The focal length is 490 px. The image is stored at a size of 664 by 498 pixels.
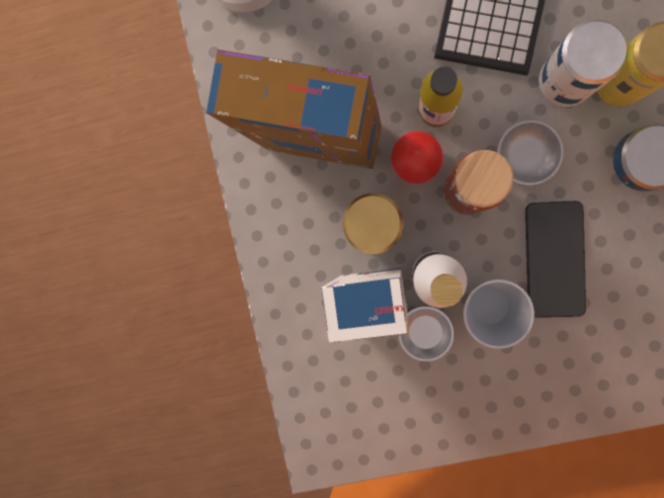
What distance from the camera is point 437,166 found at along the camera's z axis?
24.97 inches

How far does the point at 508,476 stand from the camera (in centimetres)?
85.8

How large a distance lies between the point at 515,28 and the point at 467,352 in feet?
1.470

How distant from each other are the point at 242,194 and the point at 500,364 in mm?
442

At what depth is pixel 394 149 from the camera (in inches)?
25.31

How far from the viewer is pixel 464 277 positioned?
1.771 feet

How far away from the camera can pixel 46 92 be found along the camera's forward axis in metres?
1.752

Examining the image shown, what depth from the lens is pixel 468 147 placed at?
0.675 m

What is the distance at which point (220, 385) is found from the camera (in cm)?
168.8

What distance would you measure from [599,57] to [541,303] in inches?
12.48

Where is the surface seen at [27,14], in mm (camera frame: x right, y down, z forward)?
(-1033, -800, 1754)

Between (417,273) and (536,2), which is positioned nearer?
(417,273)

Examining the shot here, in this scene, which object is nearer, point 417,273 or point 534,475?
point 417,273

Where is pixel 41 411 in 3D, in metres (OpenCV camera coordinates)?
(-1.005, 0.566, 1.791)

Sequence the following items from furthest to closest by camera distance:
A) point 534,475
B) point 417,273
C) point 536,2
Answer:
point 534,475, point 536,2, point 417,273

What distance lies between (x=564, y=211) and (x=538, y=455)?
514 mm

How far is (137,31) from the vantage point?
5.562 ft

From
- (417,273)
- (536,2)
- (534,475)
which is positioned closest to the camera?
(417,273)

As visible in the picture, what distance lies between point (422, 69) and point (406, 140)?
0.126 m

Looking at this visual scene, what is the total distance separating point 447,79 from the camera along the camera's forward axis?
1.809ft

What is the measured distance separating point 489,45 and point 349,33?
196 mm

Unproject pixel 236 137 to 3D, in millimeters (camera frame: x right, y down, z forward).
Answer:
(-137, -162, 726)
